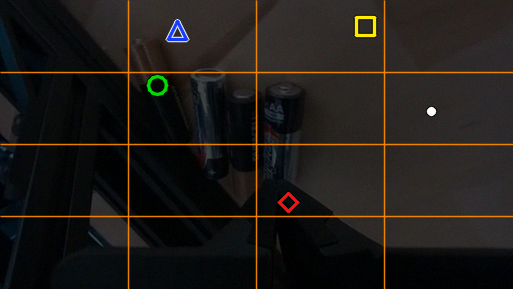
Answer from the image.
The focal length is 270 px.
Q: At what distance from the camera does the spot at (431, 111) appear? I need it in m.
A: The spot at (431, 111) appears at a camera distance of 0.085 m.
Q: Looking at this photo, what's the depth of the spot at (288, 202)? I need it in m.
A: Relative to the camera, the spot at (288, 202) sits at a depth of 0.084 m.
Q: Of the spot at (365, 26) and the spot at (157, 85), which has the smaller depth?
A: Measured from the camera, the closer of the spot at (365, 26) and the spot at (157, 85) is the spot at (365, 26).
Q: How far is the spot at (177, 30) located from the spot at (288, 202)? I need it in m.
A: The distance from the spot at (177, 30) to the spot at (288, 202) is 0.080 m.
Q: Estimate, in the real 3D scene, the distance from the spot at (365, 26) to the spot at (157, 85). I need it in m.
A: The 3D distance between the spot at (365, 26) and the spot at (157, 85) comes to 0.081 m.
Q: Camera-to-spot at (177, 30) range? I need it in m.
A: In this image, the depth of the spot at (177, 30) is roughly 0.110 m.
